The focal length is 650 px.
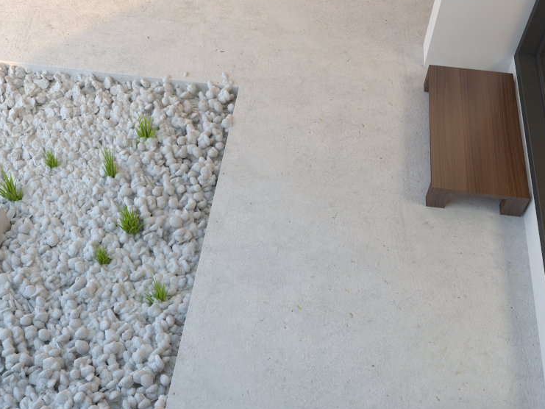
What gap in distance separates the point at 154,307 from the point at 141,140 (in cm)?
77

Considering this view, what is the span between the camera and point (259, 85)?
284 cm

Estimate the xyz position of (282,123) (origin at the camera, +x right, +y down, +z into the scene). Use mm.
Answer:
(39, -324, 2691)

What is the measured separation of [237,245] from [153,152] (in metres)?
0.54

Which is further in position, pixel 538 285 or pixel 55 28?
pixel 55 28

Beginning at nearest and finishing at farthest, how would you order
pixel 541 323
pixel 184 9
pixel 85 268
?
pixel 541 323
pixel 85 268
pixel 184 9

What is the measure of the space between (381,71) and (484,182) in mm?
800

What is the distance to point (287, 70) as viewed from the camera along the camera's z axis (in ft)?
9.56

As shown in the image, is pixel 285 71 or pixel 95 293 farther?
pixel 285 71

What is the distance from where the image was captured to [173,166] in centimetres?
249

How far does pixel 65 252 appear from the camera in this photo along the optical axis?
7.41ft

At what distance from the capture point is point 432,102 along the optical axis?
8.69 feet

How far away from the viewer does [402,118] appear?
2.73 meters

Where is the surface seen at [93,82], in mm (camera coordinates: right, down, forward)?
(-753, -504, 2829)

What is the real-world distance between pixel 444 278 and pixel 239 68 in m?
1.32

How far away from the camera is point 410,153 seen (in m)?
2.60

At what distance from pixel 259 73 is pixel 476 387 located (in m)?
1.62

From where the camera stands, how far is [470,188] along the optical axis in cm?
235

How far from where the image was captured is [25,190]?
243 centimetres

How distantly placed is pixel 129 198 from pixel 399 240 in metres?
1.00

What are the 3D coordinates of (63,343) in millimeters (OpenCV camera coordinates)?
(-661, 436, 2022)

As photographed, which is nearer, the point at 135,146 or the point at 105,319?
the point at 105,319

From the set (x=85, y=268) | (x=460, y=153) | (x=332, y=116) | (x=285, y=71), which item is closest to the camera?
(x=85, y=268)
